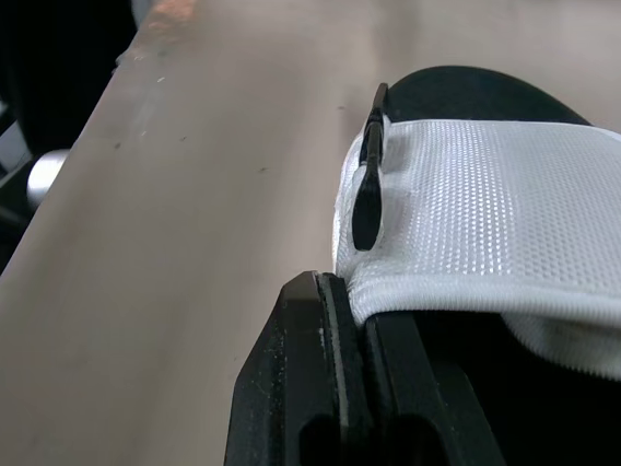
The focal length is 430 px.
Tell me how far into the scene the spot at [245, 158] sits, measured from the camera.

17.8 centimeters

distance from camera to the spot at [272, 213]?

16.0 centimeters

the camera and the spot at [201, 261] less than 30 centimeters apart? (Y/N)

Y

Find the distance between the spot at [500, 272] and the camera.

7.1 centimeters

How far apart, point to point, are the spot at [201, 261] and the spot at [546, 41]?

21.1 centimeters

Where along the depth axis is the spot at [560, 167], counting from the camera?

9.9 centimeters

